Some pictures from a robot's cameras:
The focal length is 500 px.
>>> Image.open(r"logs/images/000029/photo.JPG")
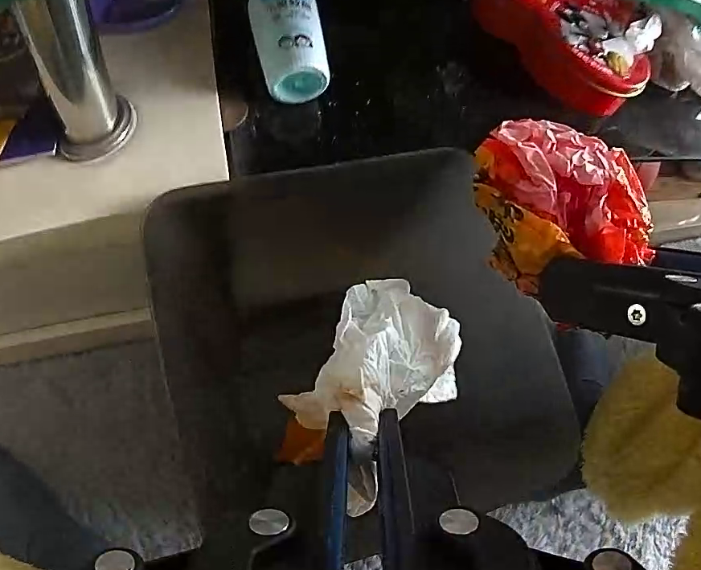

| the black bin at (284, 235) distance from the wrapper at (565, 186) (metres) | 0.145 |
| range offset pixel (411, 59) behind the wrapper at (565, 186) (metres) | 0.197 |
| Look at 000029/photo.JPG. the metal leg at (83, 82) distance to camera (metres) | 0.210 |
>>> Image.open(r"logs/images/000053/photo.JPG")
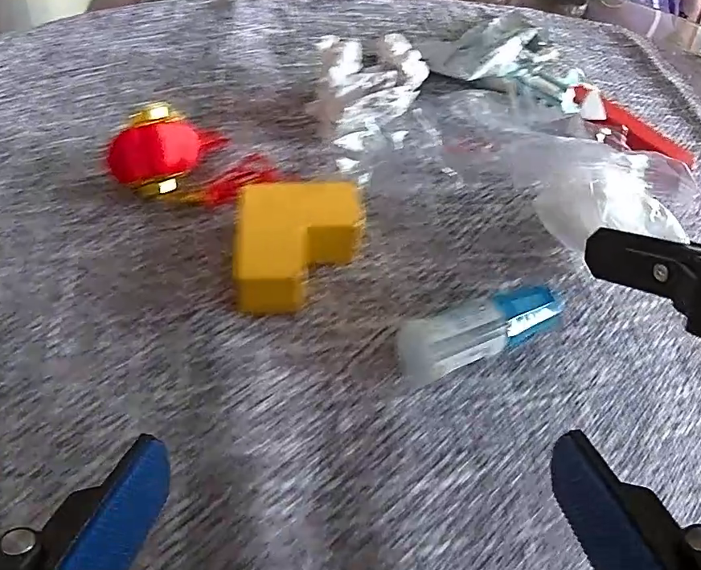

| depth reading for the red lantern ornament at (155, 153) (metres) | 0.160 |
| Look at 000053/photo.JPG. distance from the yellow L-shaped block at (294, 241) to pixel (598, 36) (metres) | 0.329 |
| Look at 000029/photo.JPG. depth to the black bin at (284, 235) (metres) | 0.243 |
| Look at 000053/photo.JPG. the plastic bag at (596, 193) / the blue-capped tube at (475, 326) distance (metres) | 0.070 |
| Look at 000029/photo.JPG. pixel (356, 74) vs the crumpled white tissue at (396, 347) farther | pixel (356, 74) |
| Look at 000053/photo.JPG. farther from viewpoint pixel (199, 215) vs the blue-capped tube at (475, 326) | pixel (199, 215) |
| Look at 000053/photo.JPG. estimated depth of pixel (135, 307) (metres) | 0.155 |
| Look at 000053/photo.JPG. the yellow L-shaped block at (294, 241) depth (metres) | 0.152 |
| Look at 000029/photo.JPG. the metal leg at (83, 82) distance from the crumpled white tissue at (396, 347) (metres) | 0.208 |
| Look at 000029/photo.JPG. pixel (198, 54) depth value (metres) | 0.292 |
